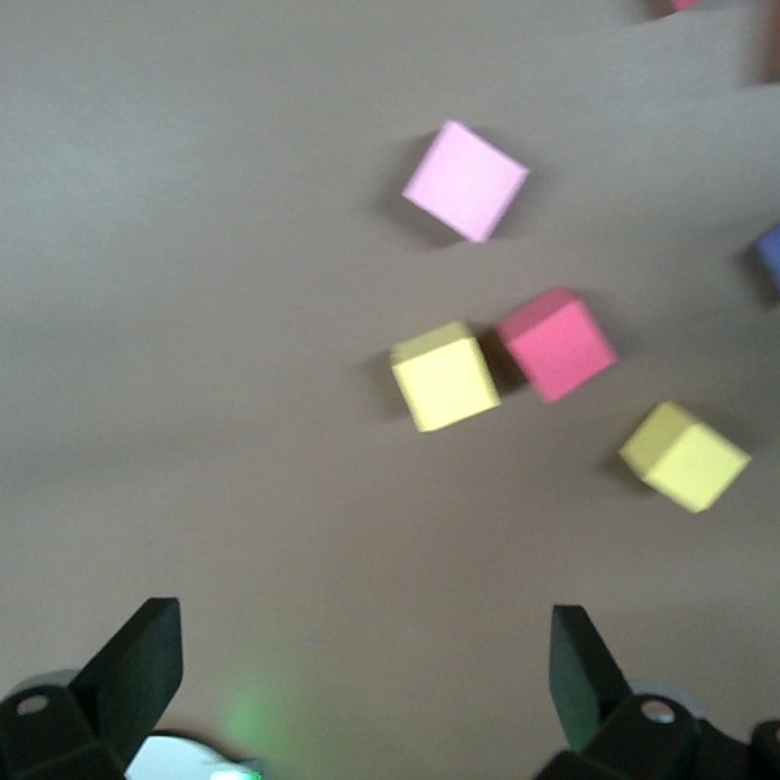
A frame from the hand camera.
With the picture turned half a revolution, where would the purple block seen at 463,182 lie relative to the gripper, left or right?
Left
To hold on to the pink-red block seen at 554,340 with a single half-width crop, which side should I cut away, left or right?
Left
